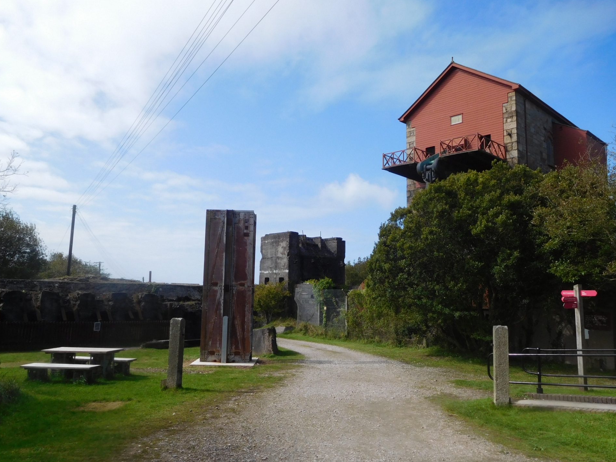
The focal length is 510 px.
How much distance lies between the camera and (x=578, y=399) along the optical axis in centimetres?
805

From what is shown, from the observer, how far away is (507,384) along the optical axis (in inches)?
317

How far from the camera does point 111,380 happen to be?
10361mm

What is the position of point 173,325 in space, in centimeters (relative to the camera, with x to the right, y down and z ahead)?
(-253, 179, 959)

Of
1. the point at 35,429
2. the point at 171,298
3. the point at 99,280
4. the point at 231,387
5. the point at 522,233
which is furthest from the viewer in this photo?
the point at 99,280

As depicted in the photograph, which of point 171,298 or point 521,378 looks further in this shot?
point 171,298

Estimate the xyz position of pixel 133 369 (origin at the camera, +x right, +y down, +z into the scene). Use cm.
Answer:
(-437, 347, 1274)

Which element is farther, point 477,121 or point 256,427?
point 477,121

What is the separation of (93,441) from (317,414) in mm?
3234

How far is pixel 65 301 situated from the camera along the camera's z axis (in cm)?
1969

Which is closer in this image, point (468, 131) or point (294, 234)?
point (468, 131)

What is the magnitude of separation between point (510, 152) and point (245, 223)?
14995 mm

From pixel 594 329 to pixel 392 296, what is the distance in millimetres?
6201

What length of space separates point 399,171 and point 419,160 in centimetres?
131

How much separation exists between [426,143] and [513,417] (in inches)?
854

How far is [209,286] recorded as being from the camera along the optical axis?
14325 millimetres

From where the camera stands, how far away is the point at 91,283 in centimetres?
2098

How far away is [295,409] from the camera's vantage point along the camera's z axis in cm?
815

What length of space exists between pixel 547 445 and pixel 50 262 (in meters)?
51.7

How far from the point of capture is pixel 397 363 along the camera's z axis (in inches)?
614

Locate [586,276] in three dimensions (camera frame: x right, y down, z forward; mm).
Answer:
(7672, 1267, 13770)

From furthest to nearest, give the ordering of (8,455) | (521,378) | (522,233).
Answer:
(522,233) → (521,378) → (8,455)

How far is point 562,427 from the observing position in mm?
6876
